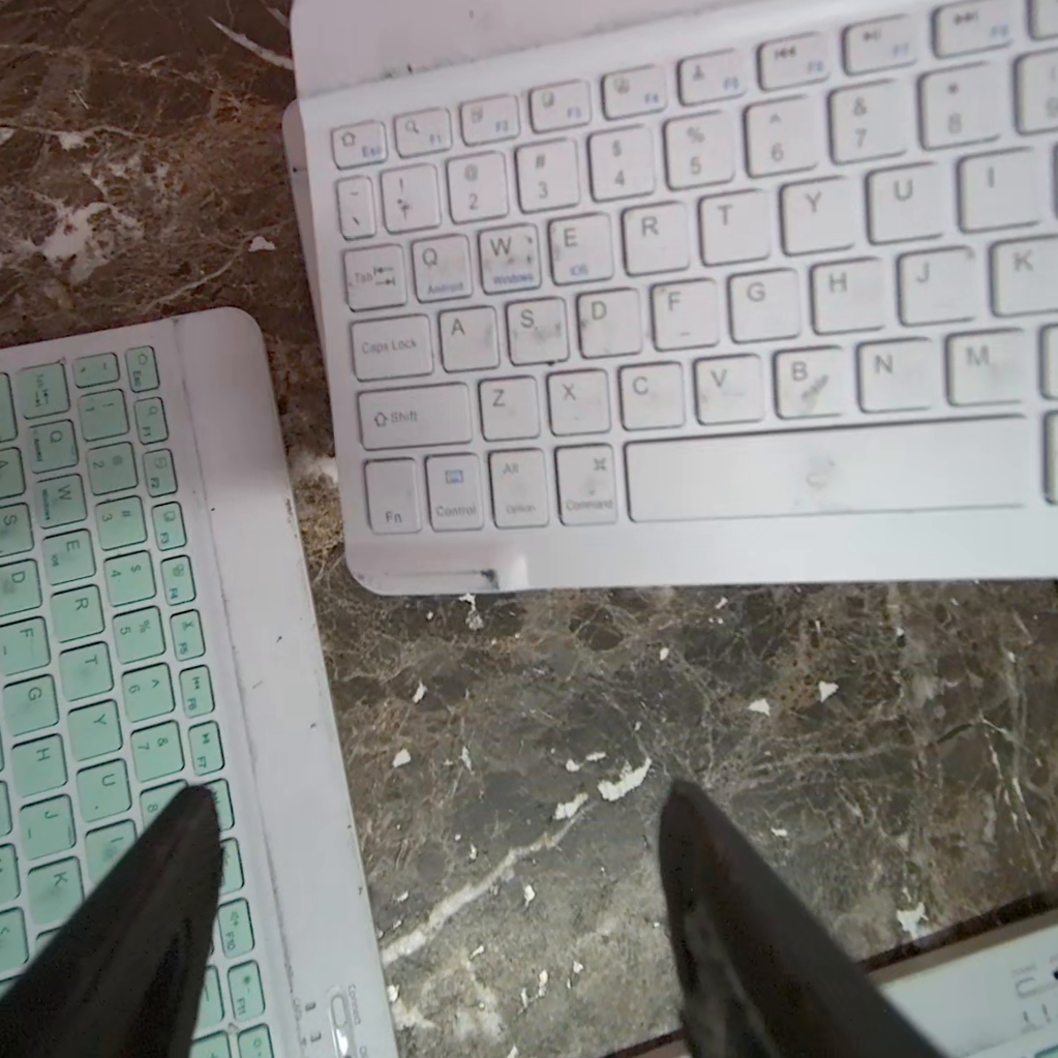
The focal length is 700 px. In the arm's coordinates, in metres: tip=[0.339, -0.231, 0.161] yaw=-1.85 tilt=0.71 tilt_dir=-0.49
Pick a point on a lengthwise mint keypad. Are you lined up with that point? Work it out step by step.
Lengthwise mint keypad: at (39, 674)
Where the gripper would land if it went straight down: (357, 686)
Error right in the picture ≈ -0.098 m
Error up in the picture ≈ 0.005 m
Picture right, in the arm's axes = (cos(yaw), sin(yaw)) = (cos(-1.85), sin(-1.85)) = (-0.276, -0.961)
Picture up, in the arm's axes = (-sin(yaw), cos(yaw)) = (0.961, -0.276)
Move = error right * picture right + error up * picture up = -0.098 * (-0.276, -0.961) + 0.005 * (0.961, -0.276) = (0.032, 0.093) m
Target = tip + move = (0.339, -0.231) + (0.032, 0.093) = (0.371, -0.138) m
Distance to move = sqrt(0.032^2 + 0.093^2) = 0.098 m
Lined up (within 0.02 m)? 0.098 >= 0.02, so no
